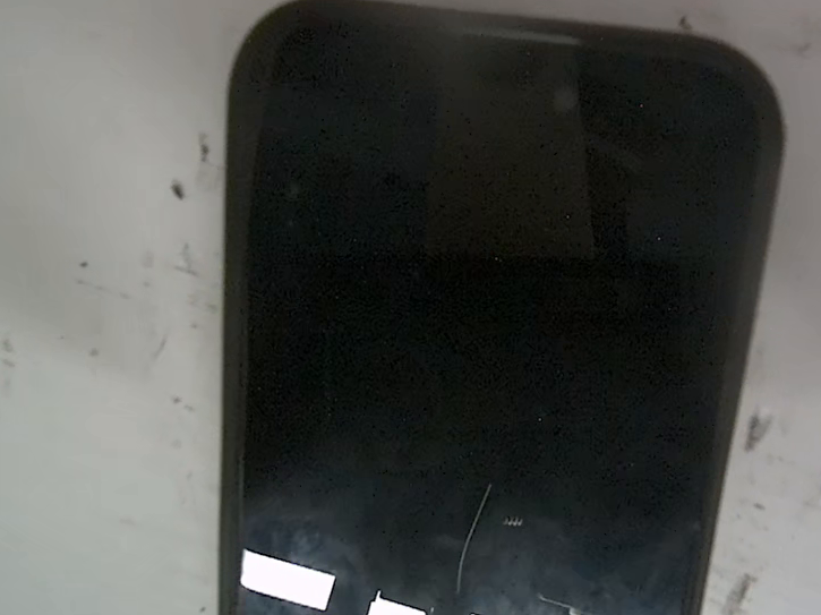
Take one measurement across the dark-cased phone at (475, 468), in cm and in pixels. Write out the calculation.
True span ≈ 7.5 cm
Edge pixels: (221, 461), (725, 475)
Span in pixels = √((725 - 221)² + (475 - 461)²) = 504 px
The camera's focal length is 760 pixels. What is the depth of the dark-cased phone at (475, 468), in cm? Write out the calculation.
Depth = focal length × true span / span in pixels = 760 × 7.5 / 504 = 11.3 cm
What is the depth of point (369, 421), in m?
0.112
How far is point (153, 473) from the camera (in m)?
0.125
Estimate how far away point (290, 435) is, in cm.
11.2
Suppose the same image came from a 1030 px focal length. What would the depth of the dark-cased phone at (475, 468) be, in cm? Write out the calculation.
Depth = focal length × true span / span in pixels = 1030 × 7.5 / 504 = 15.3 cm
